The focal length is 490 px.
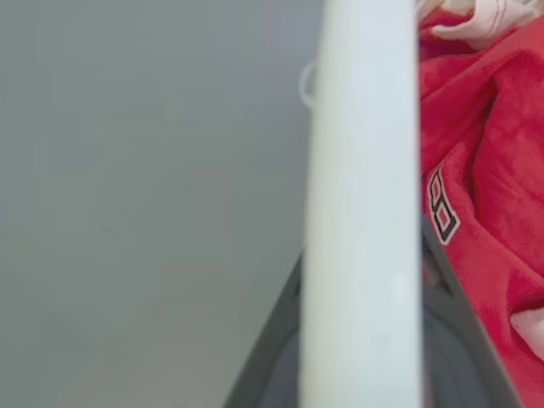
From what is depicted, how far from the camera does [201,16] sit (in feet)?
0.737

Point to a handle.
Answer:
[358, 151]

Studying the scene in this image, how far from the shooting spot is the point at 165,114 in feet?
0.736

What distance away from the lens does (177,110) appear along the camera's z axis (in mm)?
224

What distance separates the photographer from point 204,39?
224 millimetres

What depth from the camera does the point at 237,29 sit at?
0.222 metres
